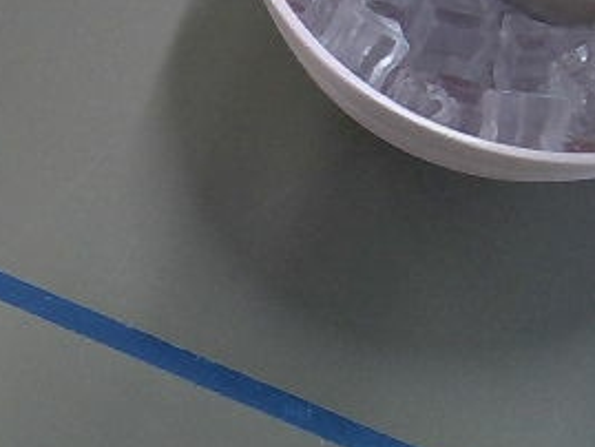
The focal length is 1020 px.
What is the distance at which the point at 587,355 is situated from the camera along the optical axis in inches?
14.60

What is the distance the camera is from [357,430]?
1.182ft

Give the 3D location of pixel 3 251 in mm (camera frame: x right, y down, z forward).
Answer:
(-109, 10, 372)

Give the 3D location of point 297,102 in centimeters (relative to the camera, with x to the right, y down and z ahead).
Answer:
(0.0, -4.5, 39.2)

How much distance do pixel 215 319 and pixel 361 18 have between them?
0.378 ft

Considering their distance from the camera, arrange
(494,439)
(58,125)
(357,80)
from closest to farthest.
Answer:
1. (357,80)
2. (494,439)
3. (58,125)

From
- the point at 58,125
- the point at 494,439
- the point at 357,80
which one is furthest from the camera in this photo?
the point at 58,125

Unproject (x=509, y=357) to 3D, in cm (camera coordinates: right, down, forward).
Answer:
(7.5, 4.8, 36.9)

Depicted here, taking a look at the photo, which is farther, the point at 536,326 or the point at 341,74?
the point at 536,326

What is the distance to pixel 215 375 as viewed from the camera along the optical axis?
1.192 feet

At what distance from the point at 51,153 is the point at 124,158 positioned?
2.8 centimetres

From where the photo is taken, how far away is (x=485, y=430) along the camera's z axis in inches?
14.26

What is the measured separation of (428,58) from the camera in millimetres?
349

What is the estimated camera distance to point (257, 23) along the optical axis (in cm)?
40.1

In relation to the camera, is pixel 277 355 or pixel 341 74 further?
pixel 277 355

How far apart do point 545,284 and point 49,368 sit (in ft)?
0.59

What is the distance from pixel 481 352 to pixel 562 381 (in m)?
0.03

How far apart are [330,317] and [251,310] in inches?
1.14

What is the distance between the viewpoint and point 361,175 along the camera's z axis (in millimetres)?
385

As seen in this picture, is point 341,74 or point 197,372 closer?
point 341,74

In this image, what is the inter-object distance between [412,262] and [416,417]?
56 mm

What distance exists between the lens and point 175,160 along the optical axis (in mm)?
384

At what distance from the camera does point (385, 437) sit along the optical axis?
360mm
